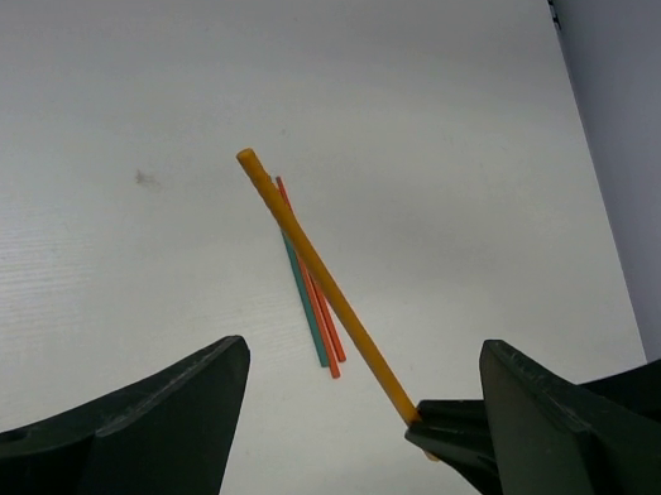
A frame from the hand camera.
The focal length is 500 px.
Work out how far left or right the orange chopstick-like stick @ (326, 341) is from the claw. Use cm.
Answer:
Left by 4.7 centimetres
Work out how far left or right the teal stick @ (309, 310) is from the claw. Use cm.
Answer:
Left by 6.4 centimetres
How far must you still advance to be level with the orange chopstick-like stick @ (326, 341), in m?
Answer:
0.176 metres
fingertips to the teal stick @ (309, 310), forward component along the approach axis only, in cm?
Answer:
19.9 centimetres
